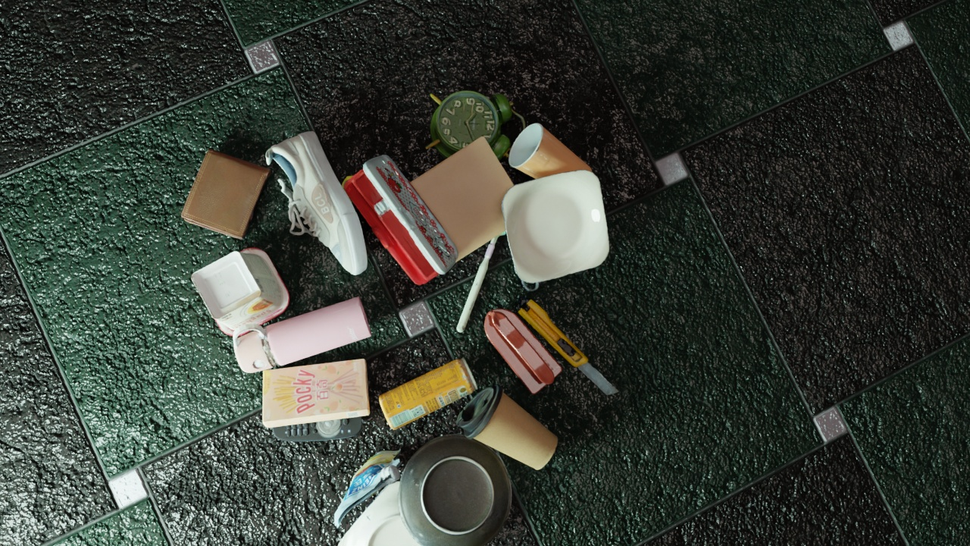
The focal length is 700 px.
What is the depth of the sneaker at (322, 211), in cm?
107.2
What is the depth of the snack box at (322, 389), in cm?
106.1
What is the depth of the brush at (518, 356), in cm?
108.9
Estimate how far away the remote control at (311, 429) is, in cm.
106.9
